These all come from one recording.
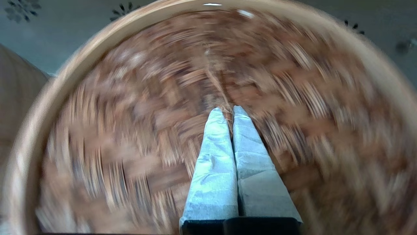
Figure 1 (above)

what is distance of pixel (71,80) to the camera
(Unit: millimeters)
about 150 mm

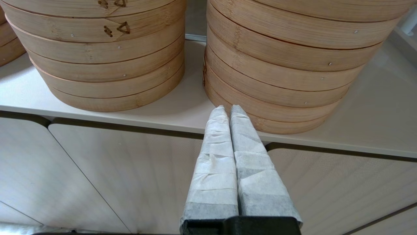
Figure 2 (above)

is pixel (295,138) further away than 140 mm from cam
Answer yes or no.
yes

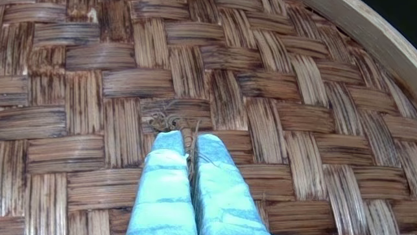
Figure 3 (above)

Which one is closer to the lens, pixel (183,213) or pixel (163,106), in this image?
pixel (183,213)

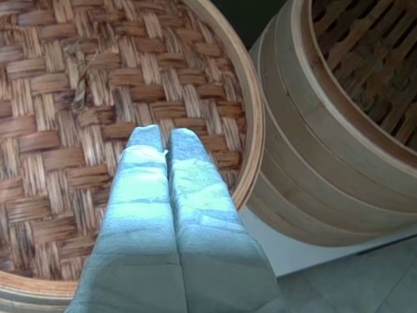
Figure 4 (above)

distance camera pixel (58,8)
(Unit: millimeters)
about 301 mm

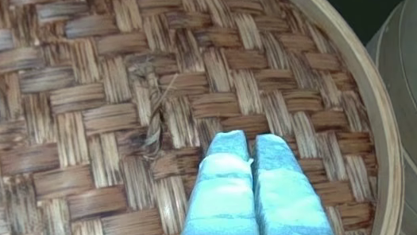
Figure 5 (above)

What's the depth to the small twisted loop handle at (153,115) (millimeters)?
about 234 mm

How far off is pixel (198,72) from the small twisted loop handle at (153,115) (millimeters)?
about 37 mm

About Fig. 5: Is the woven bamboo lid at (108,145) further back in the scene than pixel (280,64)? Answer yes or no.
no

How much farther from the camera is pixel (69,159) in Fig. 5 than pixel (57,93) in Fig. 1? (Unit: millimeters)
79 mm

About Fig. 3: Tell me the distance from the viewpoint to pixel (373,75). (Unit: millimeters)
about 193 mm

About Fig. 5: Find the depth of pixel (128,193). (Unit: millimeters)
about 222 mm

